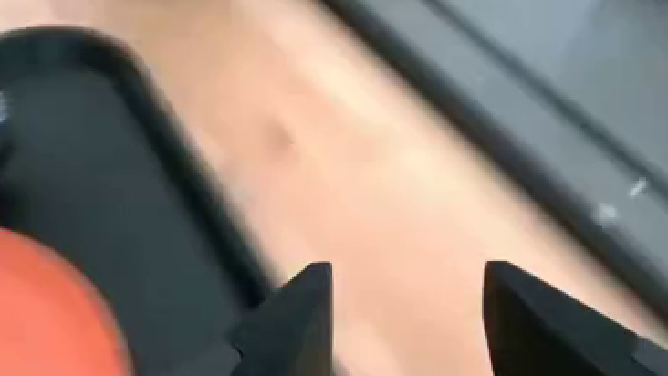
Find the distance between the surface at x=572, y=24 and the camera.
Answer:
206.5 cm
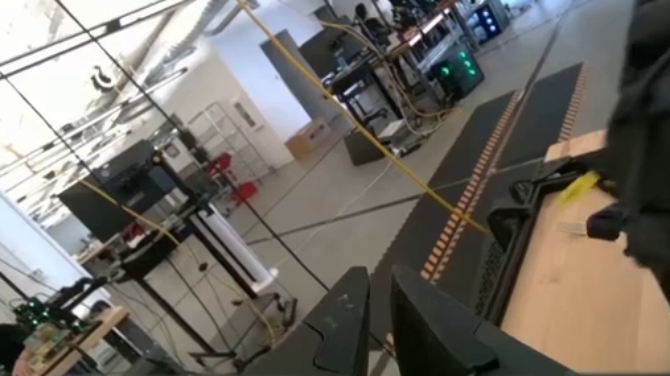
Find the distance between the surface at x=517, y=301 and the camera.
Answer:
56.2 cm
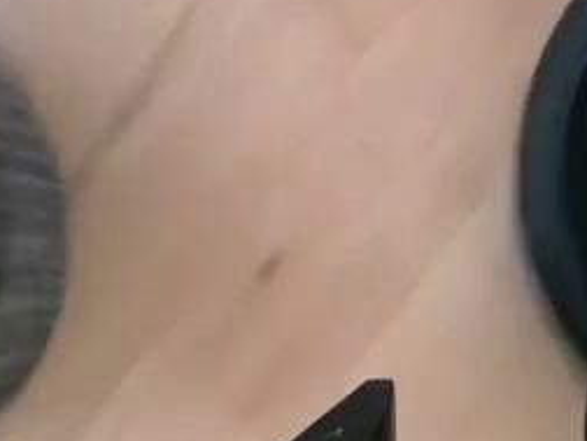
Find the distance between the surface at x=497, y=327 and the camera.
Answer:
17.9 cm
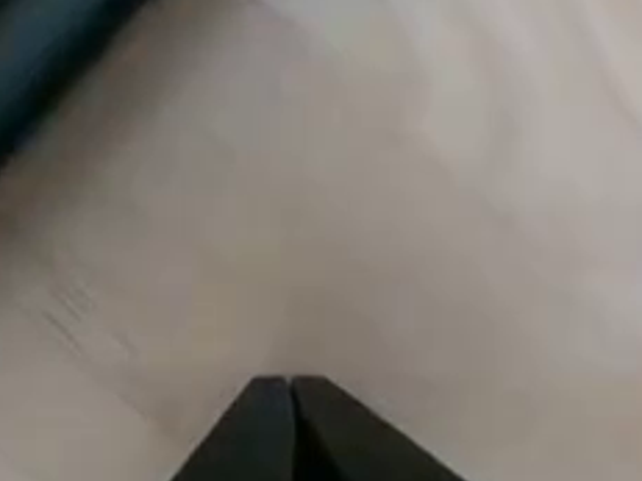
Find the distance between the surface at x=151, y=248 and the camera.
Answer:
9.9 cm
